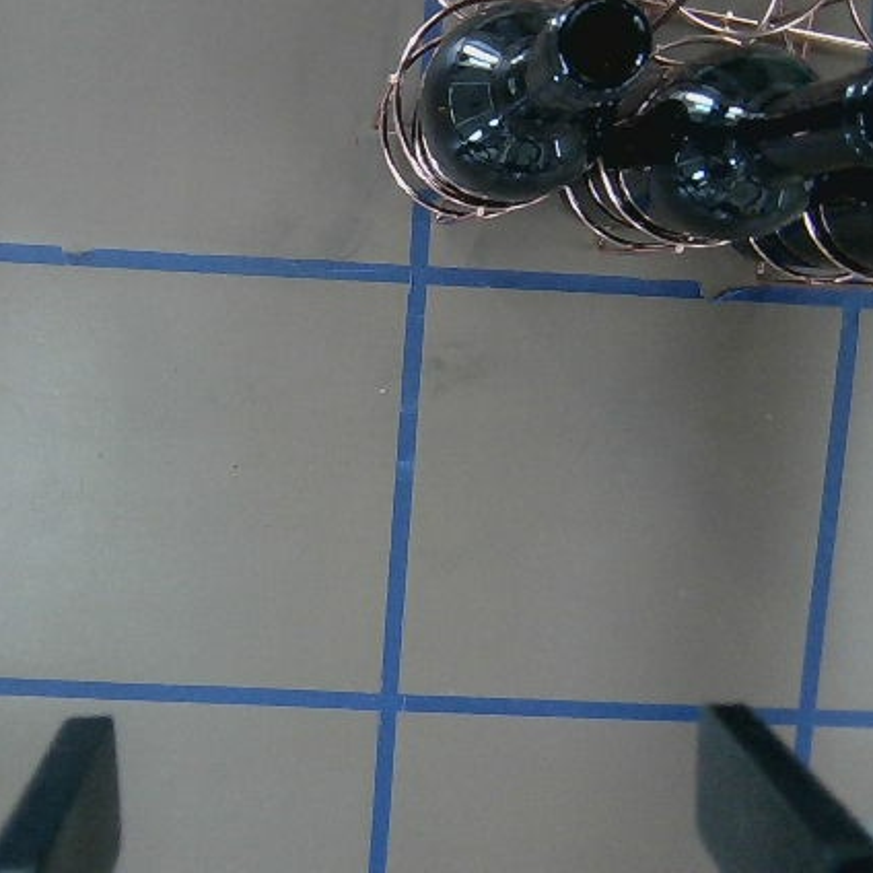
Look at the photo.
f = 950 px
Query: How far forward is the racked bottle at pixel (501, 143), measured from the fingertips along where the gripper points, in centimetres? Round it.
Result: 19 centimetres
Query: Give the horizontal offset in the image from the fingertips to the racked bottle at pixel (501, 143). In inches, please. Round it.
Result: right by 2 inches
